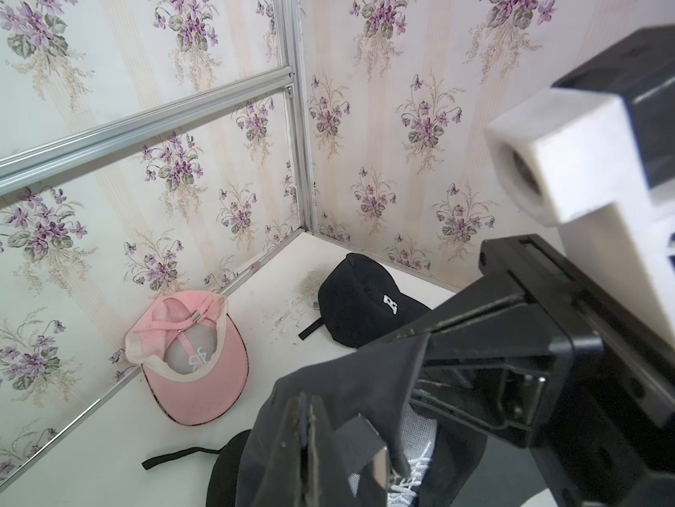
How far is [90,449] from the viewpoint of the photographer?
424mm

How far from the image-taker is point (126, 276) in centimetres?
50.0

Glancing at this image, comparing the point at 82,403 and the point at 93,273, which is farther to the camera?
the point at 82,403

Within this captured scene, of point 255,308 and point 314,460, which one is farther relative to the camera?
point 255,308

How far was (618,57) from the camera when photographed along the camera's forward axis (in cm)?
8.5

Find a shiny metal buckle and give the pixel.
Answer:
(382, 463)

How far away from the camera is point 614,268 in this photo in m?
0.107

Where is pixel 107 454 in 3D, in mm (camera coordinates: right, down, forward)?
(-370, 302, 420)

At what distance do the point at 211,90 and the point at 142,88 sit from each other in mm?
119

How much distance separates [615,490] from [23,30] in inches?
24.21

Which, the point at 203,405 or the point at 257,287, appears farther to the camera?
the point at 257,287

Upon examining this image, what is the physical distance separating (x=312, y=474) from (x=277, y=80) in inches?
27.59

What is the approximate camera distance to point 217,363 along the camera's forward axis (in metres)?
0.518

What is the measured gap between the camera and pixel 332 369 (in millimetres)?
150

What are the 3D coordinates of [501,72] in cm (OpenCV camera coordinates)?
(26.3, -27.8, 49.4)

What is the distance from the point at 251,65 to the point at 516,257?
25.01 inches

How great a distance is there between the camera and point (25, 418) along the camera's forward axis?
1.353 feet

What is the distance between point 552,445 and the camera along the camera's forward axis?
12.8 cm
